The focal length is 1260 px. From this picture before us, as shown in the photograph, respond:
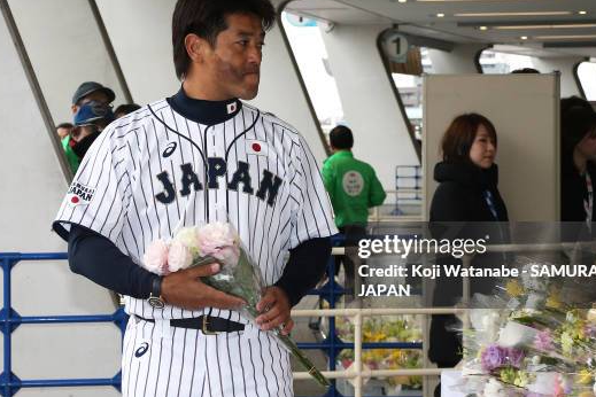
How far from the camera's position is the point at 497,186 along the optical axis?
6.35 m

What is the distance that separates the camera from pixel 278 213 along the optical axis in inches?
114

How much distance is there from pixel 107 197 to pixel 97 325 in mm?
3401

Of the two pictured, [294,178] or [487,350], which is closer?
[294,178]

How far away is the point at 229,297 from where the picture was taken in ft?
8.60

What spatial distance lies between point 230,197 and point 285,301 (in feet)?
0.85

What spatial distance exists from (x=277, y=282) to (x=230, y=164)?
29 cm

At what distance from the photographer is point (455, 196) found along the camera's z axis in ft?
19.0

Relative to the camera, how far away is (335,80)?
99.6 ft

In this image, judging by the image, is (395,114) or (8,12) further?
(395,114)

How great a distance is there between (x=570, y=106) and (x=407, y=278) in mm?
3118

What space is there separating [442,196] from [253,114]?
2.99 m

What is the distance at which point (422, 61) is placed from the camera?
38392mm

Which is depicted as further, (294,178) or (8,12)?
(8,12)

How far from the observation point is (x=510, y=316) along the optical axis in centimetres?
345

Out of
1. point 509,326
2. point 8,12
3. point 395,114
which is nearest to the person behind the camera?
point 509,326

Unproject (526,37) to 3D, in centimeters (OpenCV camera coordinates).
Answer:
(584, -413, 3223)

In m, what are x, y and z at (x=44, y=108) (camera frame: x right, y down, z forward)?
(-1.22, -0.43, 6.04)

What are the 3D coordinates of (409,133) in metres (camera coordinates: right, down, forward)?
(2.65, -1.55, 30.02)

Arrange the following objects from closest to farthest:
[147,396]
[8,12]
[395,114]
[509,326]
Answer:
[147,396]
[509,326]
[8,12]
[395,114]

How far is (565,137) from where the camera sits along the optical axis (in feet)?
21.6

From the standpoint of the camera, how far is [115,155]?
2814 millimetres

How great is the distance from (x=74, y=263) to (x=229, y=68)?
56 cm
